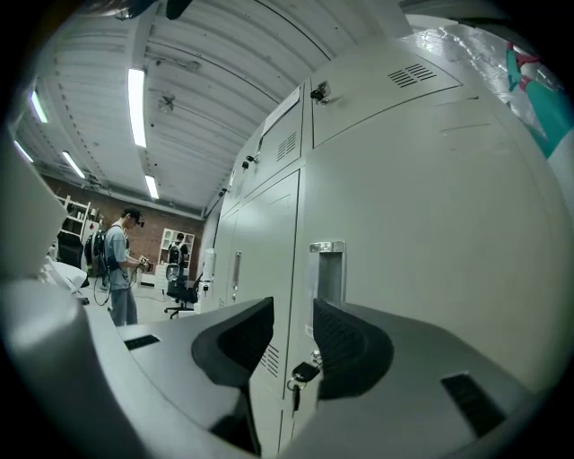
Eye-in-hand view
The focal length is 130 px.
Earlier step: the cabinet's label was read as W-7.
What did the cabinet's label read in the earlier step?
The cabinet's label read W-7.
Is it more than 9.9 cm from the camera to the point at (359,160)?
yes
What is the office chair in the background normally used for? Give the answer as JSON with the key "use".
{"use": "sitting on"}
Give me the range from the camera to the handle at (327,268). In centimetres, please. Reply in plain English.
Its depth is about 15.6 cm.
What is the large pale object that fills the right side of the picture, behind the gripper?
It is a pale metal storage cabinet with doors.
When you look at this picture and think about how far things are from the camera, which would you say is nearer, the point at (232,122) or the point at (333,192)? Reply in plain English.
The point at (333,192) is the nearer one.
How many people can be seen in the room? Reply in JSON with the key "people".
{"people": 1}
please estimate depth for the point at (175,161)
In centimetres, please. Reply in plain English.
Approximately 222.1 cm.
